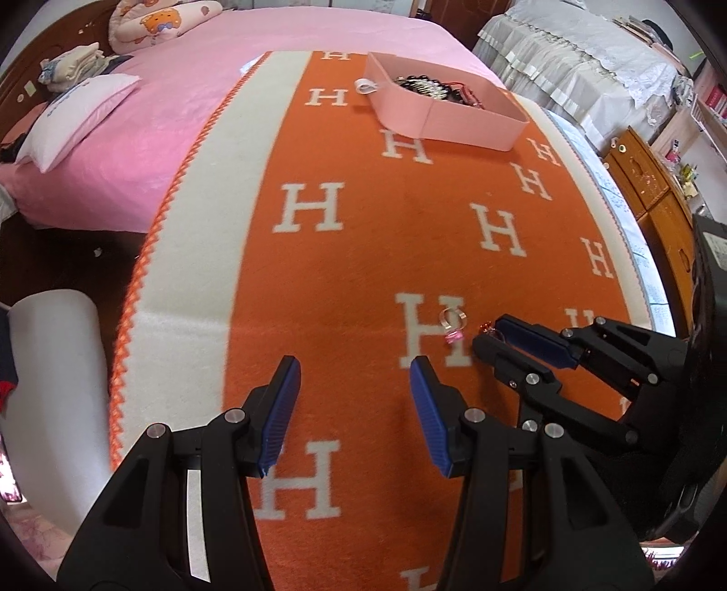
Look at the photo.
What distance separates the pink box near (455, 120) from the camera?
[A] 555 millimeters [B] 142 millimeters [C] 352 millimeters [D] 223 millimeters
D
What distance separates the pink bed near (181, 91) from the camera?
[A] 937 millimeters [B] 471 millimeters
B
What distance separates the point at (146, 345) from the camera?
[A] 232 millimeters [B] 416 millimeters [C] 746 millimeters [D] 129 millimeters
D
